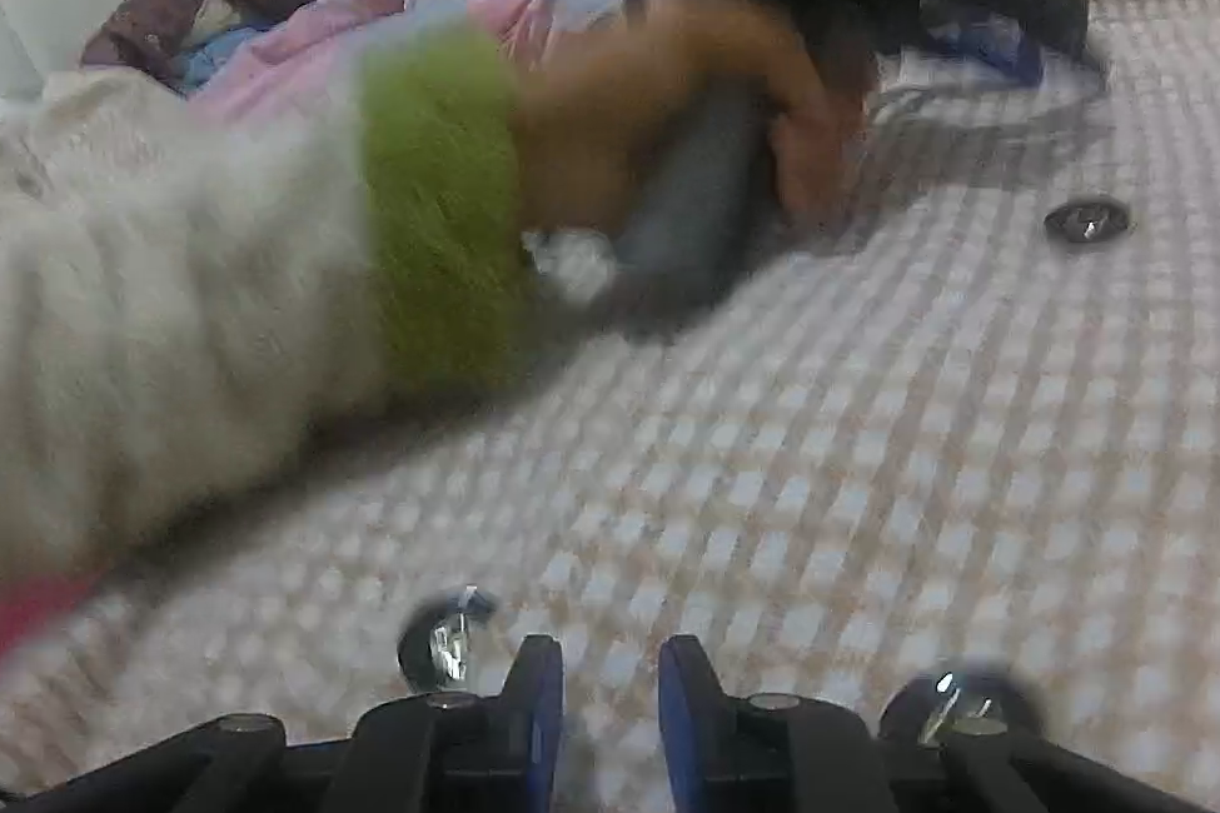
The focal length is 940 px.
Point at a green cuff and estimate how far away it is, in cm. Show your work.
Position in the image: (444, 208)
Endpoints: (368, 214), (519, 203)
Size in the image = √((519 - 368)² + (214 - 203)²) = 151 px
True size ≈ 4.2 cm
Distance = focal length × true size / size in the image = 940 × 4.2 / 151 = 26.1 cm
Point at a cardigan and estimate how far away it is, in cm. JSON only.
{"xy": [1149, 448], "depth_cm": 17.1}
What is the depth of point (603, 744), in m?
0.152
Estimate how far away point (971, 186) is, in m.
0.300
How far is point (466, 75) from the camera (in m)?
0.251
